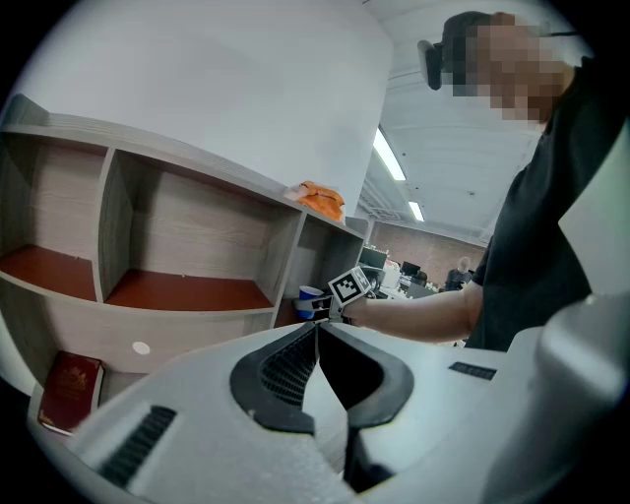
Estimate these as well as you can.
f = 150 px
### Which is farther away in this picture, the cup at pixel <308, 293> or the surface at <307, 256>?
The surface at <307, 256>, it's more distant.

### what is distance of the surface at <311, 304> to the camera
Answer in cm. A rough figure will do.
36 centimeters.

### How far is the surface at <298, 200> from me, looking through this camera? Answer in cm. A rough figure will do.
Around 32 centimeters.

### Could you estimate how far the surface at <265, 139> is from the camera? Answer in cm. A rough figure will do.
29 centimeters or so.

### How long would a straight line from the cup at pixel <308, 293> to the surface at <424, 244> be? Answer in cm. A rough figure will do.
Best guess: 495 centimeters.

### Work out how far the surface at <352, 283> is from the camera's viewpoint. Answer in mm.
324 millimeters, roughly.

